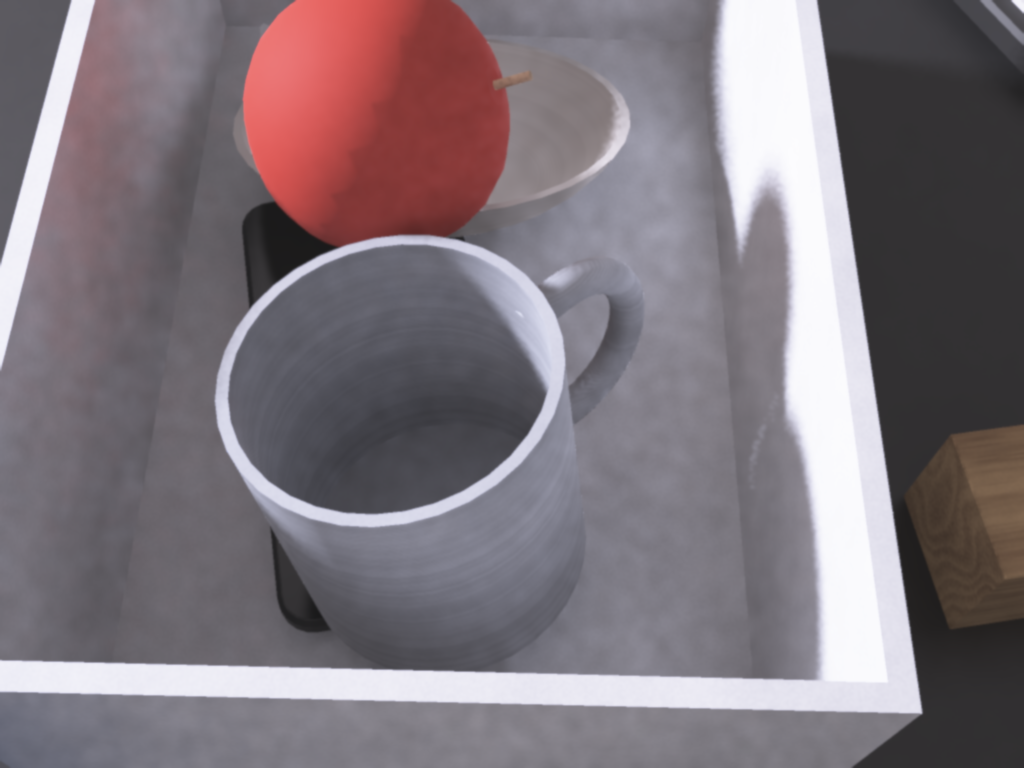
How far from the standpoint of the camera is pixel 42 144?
0.299m

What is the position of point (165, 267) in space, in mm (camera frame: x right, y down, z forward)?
(-114, -38, 400)

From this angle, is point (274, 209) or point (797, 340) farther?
point (274, 209)

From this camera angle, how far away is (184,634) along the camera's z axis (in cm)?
35.9

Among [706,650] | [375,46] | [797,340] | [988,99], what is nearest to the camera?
[375,46]

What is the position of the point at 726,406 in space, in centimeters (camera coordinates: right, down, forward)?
(7.1, 0.7, 40.2)

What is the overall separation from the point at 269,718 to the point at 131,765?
0.064 metres

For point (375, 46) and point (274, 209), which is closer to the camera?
point (375, 46)

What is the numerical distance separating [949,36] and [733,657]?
11.07 inches

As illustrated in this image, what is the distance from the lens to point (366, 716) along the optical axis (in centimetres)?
24.6

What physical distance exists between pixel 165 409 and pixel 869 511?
0.234 metres

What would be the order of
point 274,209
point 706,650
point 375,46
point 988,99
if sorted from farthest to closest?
point 988,99 > point 274,209 > point 706,650 > point 375,46

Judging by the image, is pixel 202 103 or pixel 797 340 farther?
pixel 202 103

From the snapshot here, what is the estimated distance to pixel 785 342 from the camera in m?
0.330

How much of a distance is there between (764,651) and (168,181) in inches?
9.47

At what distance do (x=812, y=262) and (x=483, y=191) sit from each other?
0.087 meters

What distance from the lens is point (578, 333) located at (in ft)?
1.359

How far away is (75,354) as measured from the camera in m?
0.316

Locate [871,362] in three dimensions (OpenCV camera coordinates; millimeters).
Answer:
(123, -7, 416)

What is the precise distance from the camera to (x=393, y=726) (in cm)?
25.3

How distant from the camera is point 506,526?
0.282m

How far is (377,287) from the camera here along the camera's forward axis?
0.321 metres

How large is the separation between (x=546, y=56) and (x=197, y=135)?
0.131 metres
